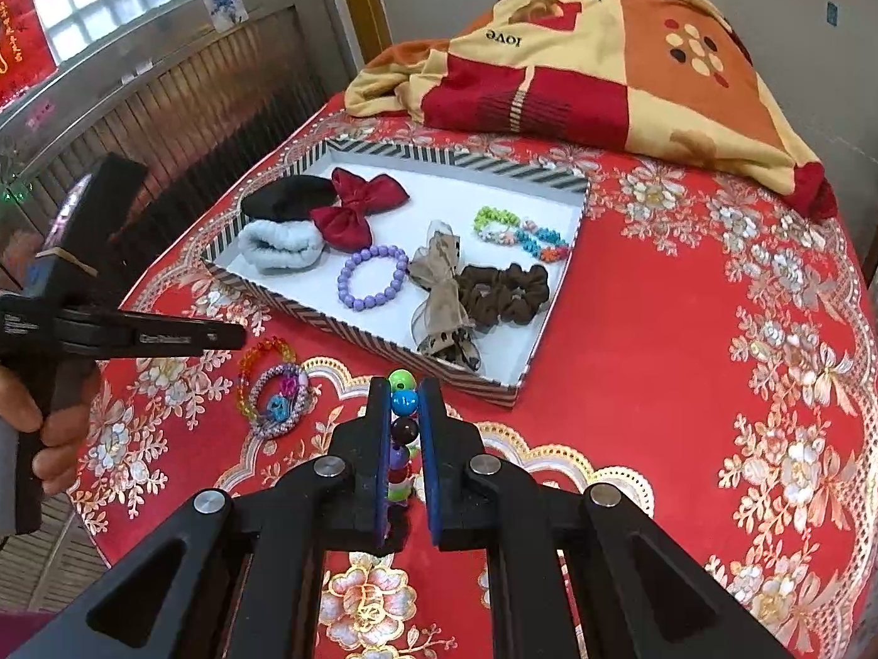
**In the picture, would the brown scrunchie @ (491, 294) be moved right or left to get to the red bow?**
left

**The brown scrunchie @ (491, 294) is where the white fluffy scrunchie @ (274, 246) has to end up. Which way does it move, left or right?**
right

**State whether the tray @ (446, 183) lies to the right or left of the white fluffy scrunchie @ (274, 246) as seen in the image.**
right

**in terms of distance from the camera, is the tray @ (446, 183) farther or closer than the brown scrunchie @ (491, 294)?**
farther

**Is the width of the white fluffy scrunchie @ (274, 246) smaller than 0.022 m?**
no

